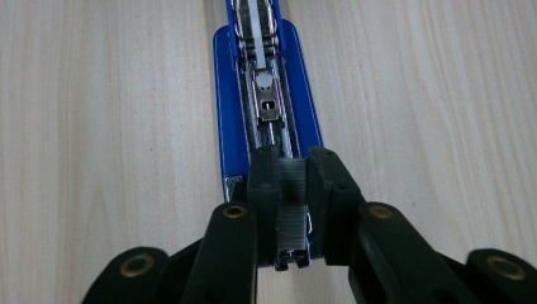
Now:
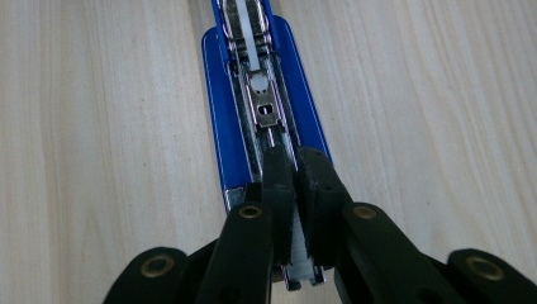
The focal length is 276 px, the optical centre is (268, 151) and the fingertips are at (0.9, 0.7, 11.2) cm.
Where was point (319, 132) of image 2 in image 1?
[317, 130]
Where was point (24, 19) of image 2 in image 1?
[49, 5]
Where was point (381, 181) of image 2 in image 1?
[372, 181]
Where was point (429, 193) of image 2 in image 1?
[416, 195]
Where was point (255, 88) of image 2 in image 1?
[260, 84]
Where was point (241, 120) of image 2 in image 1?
[244, 114]
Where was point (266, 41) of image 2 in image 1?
[273, 42]
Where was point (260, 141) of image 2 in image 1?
[261, 133]
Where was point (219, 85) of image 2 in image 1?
[227, 80]
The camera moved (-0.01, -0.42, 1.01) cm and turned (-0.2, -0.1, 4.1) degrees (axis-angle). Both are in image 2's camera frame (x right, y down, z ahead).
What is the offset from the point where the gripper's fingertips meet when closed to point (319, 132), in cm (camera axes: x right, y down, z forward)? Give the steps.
Same point in image 1: (317, 130)
Lens distortion: small
With the camera's turn undone = (317, 130) rotated by (0.2, 0.1, -4.1) degrees = (316, 126)
Parallax in y = 126 − 132 = -6 px, too small to triangulate
Depth by eye ≈ 13.9 cm
Right of the camera = (x − centre x) × depth / focal length = (319 − 268) × 13.9 / 276 = 2.6 cm
Down from the camera = (y − centre y) × depth / focal length = (132 − 151) × 13.9 / 276 = -1.0 cm
Offset = (right, down, depth) − fingertips = (2.6, -1.0, 13.9) − (0.9, 0.7, 11.2) = (1.7, -1.7, 2.7) cm
Would closing now pinch that exact spot? no
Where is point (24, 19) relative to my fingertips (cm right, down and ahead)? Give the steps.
Same point in image 1: (49, 5)
Lens distortion: small, but the point shifts too little to triangulate reliably
Depth by eye ≈ 15.5 cm
Right of the camera = (x − centre x) × depth / focal length = (24 − 268) × 15.5 / 276 = -13.7 cm
Down from the camera = (y − centre y) × depth / focal length = (19 − 151) × 15.5 / 276 = -7.4 cm
Offset = (right, down, depth) − fingertips = (-13.7, -7.4, 15.5) − (0.9, 0.7, 11.2) = (-14.6, -8.1, 4.3) cm
Would closing now pinch that exact spot? no
